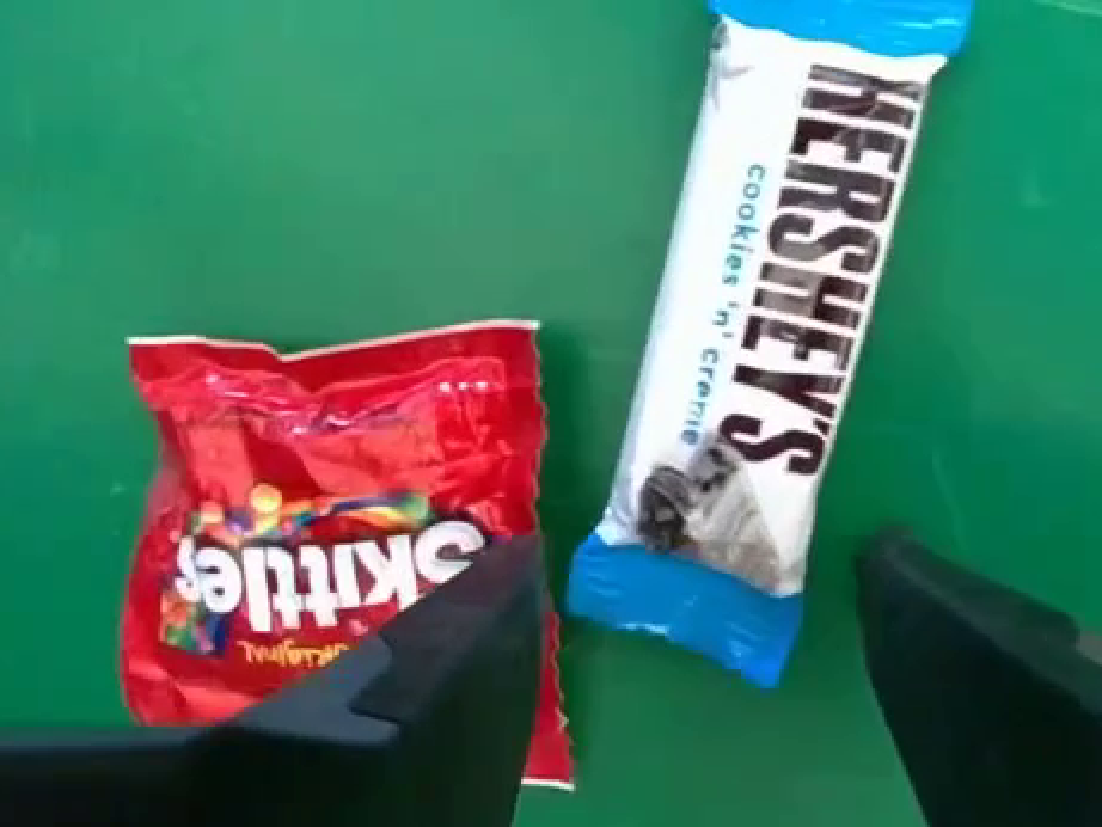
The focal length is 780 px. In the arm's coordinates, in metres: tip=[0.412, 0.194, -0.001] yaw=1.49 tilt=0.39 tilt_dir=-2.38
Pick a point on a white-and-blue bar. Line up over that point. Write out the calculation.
White-and-blue bar: pixel (751, 338)
Where the gripper would land: (712, 562)
Gap right in the picture ~ 0.007 m
Gap up in the picture ~ 0.031 m
Picture right, in the arm's axes = (cos(yaw), sin(yaw)) = (cos(1.49), sin(1.49)) = (0.081, 0.997)
Picture up, in the arm's axes = (-sin(yaw), cos(yaw)) = (-0.997, 0.081)
Move = gap right * picture right + gap up * picture up = 0.007 * (0.081, 0.997) + 0.031 * (-0.997, 0.081) = (-0.030, 0.009) m
New position = tip + move = (0.412, 0.194) + (-0.030, 0.009) = (0.382, 0.203) m
Length of the move = sqrt((-0.030)**2 + 0.009**2) = 0.031 m
Lined up to begin with (within 0.02 m)? 0.031 >= 0.02, so no
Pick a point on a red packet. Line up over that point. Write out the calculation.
Red packet: pixel (328, 555)
Where the gripper would land: (712, 562)
Gap right in the picture ~ -0.058 m
Gap up in the picture ~ -0.003 m
Picture right, in the arm's axes = (cos(yaw), sin(yaw)) = (cos(1.49), sin(1.49)) = (0.081, 0.997)
Picture up, in the arm's axes = (-sin(yaw), cos(yaw)) = (-0.997, 0.081)
Move = gap right * picture right + gap up * picture up = -0.058 * (0.081, 0.997) + (-0.003) * (-0.997, 0.081) = (-0.002, -0.058) m
New position = tip + move = (0.412, 0.194) + (-0.002, -0.058) = (0.410, 0.136) m
Length of the move = sqrt((-0.002)**2 + (-0.058)**2) = 0.058 m
Lined up to begin with (within 0.02 m)? 0.058 >= 0.02, so no
